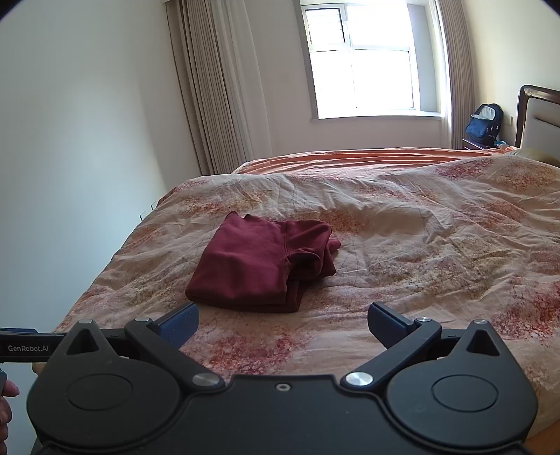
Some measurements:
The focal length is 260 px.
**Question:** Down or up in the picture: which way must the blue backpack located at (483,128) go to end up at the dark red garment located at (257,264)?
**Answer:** down

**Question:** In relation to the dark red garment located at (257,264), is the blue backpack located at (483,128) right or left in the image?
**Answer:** right

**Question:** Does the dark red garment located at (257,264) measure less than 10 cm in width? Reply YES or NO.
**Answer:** NO

